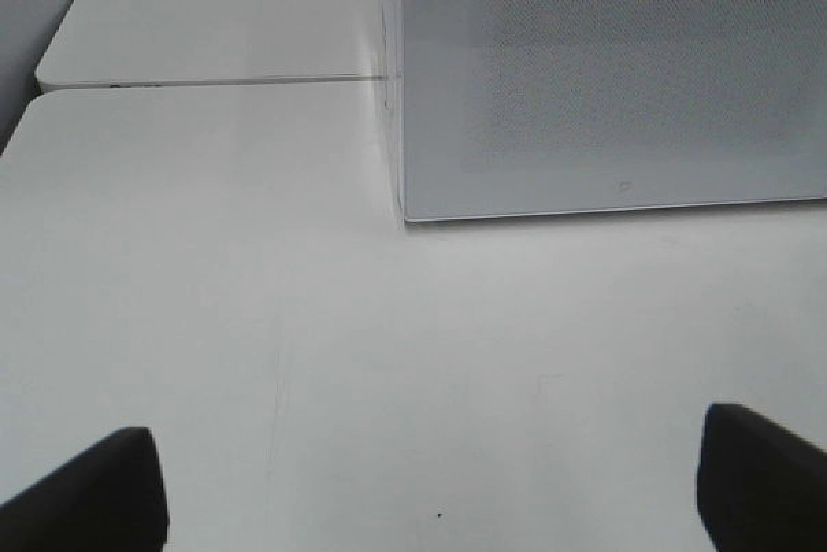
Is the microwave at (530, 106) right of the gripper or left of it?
I'm going with right.

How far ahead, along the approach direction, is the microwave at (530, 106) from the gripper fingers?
Around 37.9 centimetres to go.

